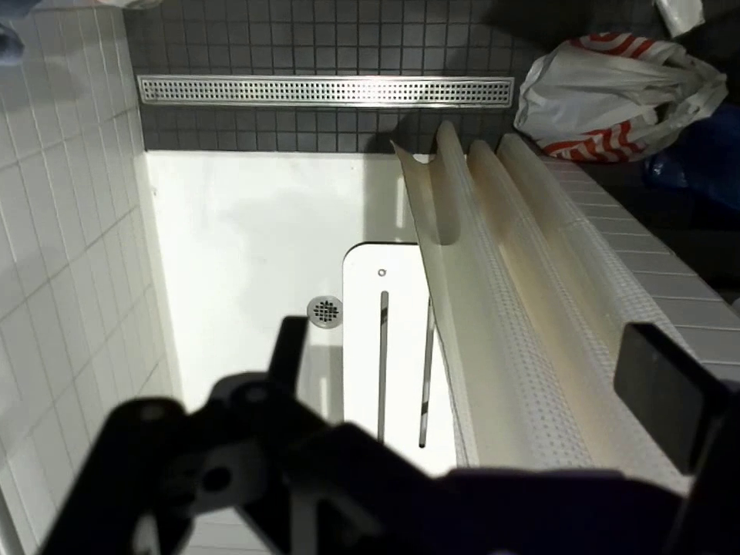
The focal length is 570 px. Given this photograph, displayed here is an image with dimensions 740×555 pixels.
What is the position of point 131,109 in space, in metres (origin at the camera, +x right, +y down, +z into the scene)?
(-0.661, -0.467, 1.558)

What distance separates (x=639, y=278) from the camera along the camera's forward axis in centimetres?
83.2

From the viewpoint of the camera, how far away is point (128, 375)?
5.203 feet

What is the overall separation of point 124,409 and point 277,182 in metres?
1.627

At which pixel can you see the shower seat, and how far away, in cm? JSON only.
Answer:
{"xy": [405, 347], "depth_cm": 120.0}

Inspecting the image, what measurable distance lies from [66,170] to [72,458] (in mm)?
643

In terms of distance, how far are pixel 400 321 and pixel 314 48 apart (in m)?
0.811

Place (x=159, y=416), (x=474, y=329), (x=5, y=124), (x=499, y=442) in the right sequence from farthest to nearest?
(x=5, y=124)
(x=474, y=329)
(x=499, y=442)
(x=159, y=416)

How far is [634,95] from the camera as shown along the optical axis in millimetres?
1305

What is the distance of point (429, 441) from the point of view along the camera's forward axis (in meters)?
1.310

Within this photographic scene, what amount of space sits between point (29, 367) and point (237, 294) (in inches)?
31.96

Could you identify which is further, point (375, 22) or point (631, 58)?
point (375, 22)

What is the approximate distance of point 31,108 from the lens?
107.2 cm

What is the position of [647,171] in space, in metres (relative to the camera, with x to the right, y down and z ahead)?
(0.787, -0.301, 1.616)

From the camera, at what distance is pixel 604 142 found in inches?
55.88

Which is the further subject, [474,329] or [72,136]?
[72,136]

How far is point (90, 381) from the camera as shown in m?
1.347

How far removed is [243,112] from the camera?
159.5 centimetres
